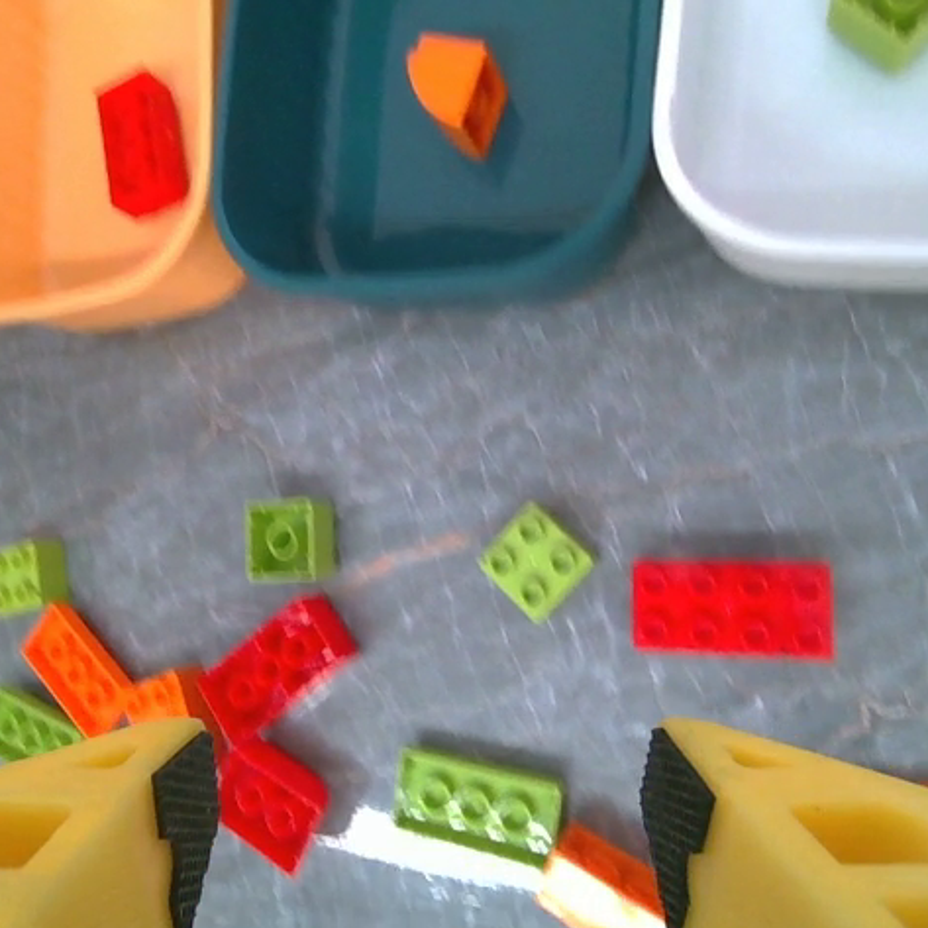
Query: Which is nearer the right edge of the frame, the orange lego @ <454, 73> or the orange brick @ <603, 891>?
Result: the orange brick
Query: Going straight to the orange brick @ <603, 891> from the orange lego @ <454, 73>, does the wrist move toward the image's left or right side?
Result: right
